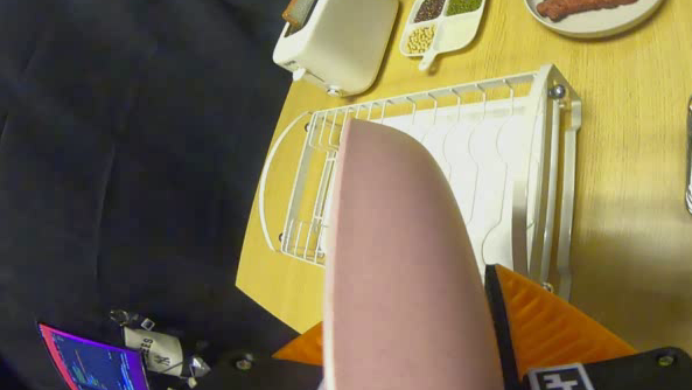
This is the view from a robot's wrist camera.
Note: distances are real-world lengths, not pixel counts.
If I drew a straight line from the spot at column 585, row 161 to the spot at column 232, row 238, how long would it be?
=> 1110 mm
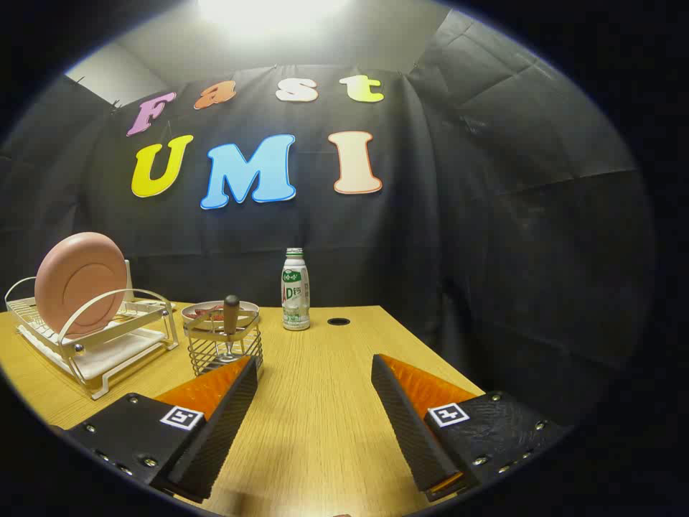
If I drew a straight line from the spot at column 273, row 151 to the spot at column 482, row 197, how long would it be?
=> 717 mm
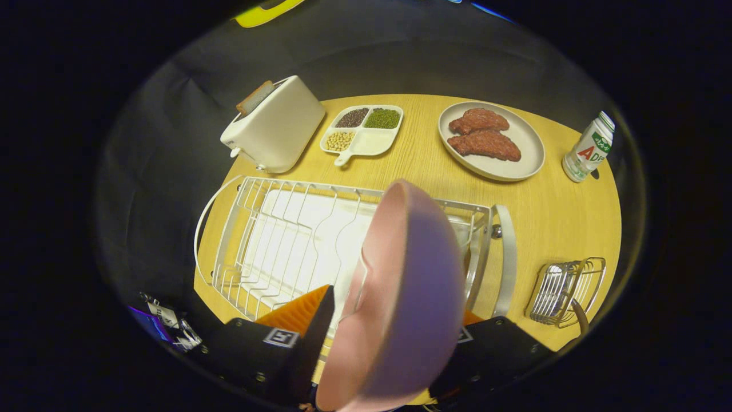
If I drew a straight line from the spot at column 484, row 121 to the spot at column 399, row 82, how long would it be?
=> 254 mm
